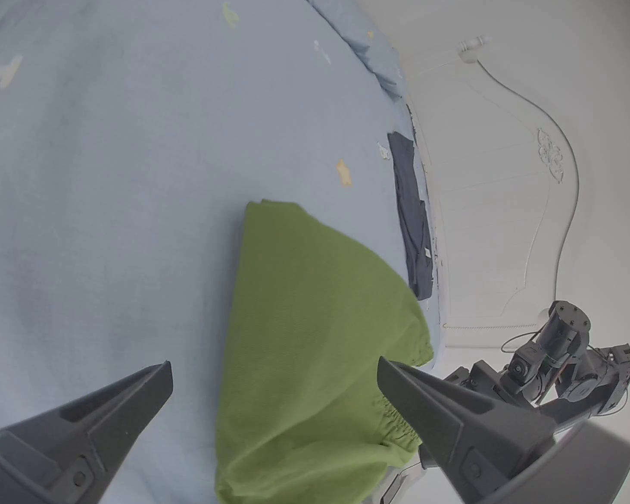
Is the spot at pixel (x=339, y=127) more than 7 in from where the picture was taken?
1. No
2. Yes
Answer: 2. Yes
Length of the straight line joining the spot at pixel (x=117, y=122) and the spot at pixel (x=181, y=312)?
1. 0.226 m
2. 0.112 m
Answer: 2. 0.112 m
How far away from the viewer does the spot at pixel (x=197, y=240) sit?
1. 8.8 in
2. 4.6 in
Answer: 2. 4.6 in
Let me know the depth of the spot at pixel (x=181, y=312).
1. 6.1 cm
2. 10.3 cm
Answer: 2. 10.3 cm
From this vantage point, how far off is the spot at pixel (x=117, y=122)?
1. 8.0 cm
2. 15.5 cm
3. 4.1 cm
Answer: 1. 8.0 cm
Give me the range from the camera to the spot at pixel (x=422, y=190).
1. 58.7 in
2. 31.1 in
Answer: 2. 31.1 in
